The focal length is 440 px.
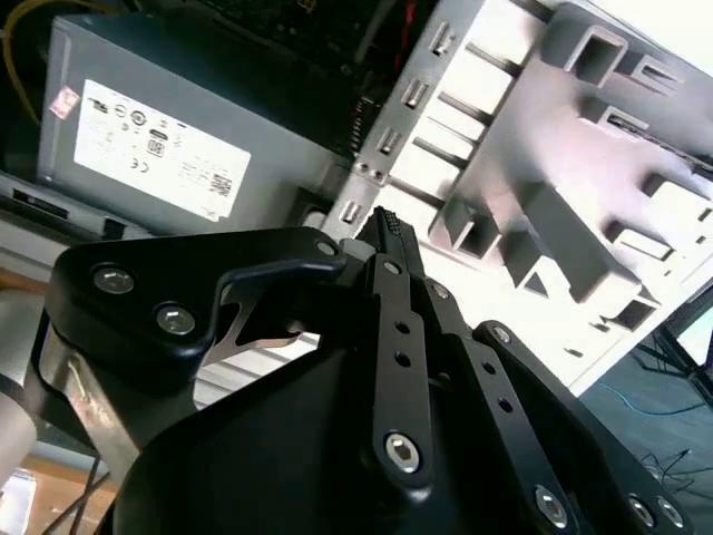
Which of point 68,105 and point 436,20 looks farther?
point 68,105

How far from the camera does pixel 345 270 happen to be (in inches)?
4.83

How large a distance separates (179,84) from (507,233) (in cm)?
29.6

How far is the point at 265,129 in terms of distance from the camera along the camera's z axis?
0.202m

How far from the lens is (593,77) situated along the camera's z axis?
0.294 meters

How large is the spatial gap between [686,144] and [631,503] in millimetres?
368

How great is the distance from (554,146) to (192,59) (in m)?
0.273

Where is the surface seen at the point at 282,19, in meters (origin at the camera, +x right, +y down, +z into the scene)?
(-0.050, -0.168, 0.302)

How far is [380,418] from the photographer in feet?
0.225

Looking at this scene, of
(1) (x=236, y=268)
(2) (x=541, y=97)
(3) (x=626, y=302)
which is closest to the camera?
(1) (x=236, y=268)

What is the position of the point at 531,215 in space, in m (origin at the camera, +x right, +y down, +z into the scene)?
(0.147, -0.040, 0.365)

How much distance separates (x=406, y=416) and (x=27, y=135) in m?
0.293

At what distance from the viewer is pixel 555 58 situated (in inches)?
11.76

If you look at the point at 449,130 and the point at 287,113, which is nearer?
the point at 287,113

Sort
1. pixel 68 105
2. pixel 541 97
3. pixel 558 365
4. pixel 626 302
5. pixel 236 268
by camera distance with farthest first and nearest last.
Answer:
pixel 558 365, pixel 541 97, pixel 626 302, pixel 68 105, pixel 236 268

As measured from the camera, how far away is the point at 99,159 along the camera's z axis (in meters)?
0.212

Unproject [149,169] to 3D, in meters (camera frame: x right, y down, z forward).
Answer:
(-0.100, -0.046, 0.214)

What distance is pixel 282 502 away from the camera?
0.058m

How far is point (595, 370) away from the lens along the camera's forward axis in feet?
1.584

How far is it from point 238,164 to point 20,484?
0.928 metres

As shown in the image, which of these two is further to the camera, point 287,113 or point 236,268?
point 287,113

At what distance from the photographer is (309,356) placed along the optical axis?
0.288ft
